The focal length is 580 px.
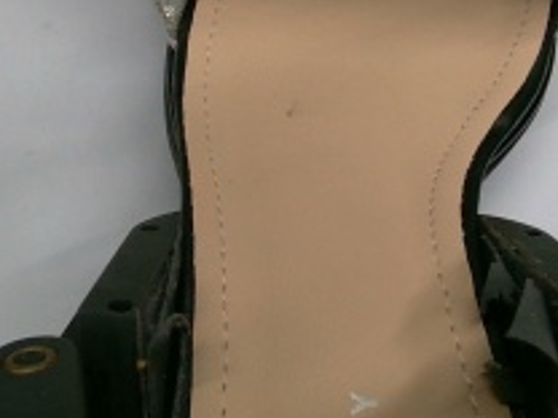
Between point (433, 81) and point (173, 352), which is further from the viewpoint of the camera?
point (433, 81)

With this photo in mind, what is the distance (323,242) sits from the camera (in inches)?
3.56

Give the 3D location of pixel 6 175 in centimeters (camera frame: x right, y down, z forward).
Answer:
(-5.9, -0.7, 12.6)

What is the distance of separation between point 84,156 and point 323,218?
0.211 ft

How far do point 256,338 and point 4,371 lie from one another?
0.108ft

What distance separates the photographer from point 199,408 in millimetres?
76

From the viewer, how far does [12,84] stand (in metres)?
0.13

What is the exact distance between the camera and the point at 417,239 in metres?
0.09

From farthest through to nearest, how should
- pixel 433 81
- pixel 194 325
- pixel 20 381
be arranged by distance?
pixel 433 81 → pixel 194 325 → pixel 20 381

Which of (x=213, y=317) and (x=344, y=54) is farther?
(x=344, y=54)

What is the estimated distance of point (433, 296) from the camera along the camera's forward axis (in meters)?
0.09

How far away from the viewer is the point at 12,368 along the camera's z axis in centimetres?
6.5

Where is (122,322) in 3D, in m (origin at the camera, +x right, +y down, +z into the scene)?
(-0.019, 0.014, 0.069)

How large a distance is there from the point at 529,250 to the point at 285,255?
0.120 feet

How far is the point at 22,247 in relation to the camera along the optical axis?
12.2 centimetres

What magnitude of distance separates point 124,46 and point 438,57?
0.07m

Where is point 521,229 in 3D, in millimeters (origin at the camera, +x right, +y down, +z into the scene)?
(40, 3, 94)

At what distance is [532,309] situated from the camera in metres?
0.08

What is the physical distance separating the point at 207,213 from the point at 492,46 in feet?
0.22

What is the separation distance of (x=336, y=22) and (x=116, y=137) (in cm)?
5.5

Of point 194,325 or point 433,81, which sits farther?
point 433,81

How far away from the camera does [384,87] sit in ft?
0.35

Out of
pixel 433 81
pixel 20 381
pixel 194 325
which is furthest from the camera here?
pixel 433 81
